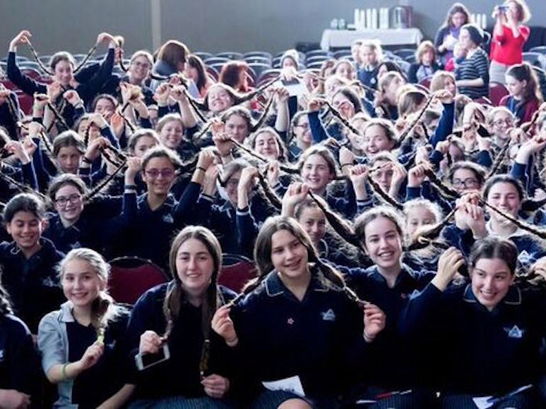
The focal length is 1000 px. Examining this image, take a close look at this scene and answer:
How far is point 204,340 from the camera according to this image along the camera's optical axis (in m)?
3.24

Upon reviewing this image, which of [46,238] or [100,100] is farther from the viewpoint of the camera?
[100,100]

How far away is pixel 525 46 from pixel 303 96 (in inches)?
256

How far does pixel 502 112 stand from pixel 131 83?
2914 millimetres

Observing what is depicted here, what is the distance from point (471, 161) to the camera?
5374 mm

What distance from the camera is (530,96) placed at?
258 inches

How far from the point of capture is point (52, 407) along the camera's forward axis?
333 cm

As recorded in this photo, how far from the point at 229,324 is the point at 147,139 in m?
2.28

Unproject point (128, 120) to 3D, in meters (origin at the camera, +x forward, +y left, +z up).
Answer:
(6.43, 0.92, 0.54)

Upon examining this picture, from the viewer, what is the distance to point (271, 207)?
459 cm

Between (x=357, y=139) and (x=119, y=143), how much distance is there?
1437 millimetres

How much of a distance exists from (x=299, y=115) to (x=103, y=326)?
2.96 metres

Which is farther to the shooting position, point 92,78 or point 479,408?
point 92,78

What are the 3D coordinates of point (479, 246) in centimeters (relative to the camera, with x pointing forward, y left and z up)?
(325, -67, -14)

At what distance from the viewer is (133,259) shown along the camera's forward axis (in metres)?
3.82

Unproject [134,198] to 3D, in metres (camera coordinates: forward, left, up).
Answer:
(4.37, 0.60, 0.03)

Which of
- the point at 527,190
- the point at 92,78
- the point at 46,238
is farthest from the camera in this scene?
the point at 92,78

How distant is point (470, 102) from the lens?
20.0ft

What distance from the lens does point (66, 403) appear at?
3.29 metres

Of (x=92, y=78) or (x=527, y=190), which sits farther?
(x=92, y=78)

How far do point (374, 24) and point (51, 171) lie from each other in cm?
813

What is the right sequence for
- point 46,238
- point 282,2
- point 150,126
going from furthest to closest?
point 282,2 > point 150,126 > point 46,238

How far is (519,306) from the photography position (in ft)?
10.6
